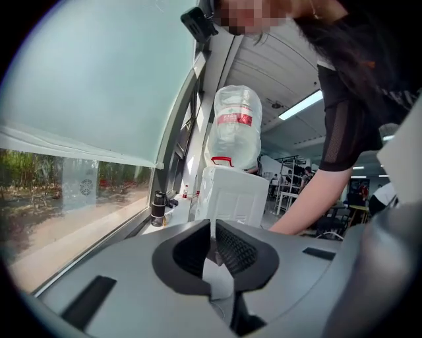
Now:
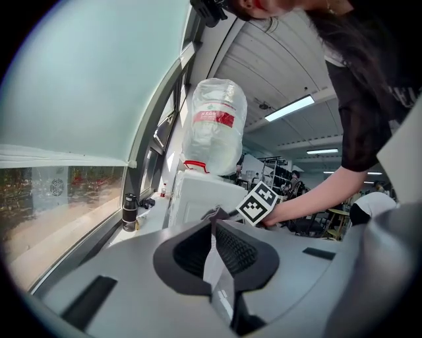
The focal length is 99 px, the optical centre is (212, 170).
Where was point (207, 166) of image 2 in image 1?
[232, 160]
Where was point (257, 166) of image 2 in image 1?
[275, 166]
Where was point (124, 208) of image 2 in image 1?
[153, 205]
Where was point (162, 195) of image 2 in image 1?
[184, 196]
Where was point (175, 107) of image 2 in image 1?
[192, 114]
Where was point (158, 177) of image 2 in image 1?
[180, 180]
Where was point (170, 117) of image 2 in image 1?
[188, 124]
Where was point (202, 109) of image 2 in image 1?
[223, 113]
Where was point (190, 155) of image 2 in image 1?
[216, 152]
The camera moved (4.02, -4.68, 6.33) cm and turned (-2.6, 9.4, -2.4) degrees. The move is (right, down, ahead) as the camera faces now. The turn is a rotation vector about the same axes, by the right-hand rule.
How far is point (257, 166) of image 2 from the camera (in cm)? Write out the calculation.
In image 1: (275, 166)
Lens distortion: too large to triangulate
Estimated depth ~ 413.3 cm
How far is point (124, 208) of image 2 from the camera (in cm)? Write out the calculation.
In image 1: (153, 205)
Lens distortion: too large to triangulate
Estimated depth ~ 46.5 cm
